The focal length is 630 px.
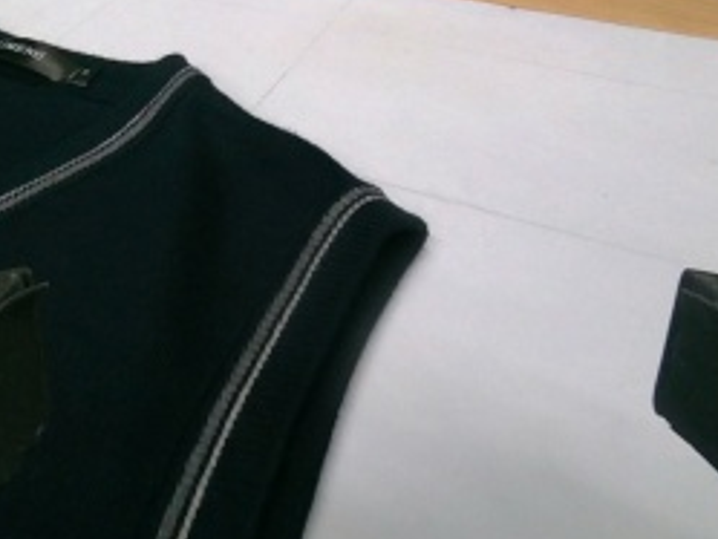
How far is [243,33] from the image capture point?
1.000 ft

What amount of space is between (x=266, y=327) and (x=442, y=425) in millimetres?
57

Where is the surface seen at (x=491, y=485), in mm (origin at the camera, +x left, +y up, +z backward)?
(-33, -54, -160)

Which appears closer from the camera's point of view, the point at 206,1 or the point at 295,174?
the point at 295,174

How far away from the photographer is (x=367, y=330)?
0.621 ft

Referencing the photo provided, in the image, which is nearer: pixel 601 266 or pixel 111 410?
pixel 111 410

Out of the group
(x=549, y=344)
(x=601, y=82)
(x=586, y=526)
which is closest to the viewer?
(x=586, y=526)

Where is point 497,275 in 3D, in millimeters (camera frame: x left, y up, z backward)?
(-44, -2, -206)

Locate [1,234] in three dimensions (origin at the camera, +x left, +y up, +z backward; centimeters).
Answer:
(12.2, 1.2, -20.2)

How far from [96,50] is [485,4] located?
0.646ft

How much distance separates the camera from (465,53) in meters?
0.296

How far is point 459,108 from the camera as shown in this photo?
0.876 ft

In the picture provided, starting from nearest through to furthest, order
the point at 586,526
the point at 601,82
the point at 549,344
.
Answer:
the point at 586,526 < the point at 549,344 < the point at 601,82

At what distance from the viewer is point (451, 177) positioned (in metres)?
0.237

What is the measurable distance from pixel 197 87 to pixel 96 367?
13.9 cm

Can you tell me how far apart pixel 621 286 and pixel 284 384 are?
111 millimetres

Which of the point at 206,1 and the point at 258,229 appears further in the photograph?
the point at 206,1

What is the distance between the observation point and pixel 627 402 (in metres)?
0.177

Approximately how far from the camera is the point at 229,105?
25.4 cm

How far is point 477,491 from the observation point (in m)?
0.159

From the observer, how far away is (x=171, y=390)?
169 millimetres

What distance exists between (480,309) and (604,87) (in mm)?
139

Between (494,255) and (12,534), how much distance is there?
0.526 feet
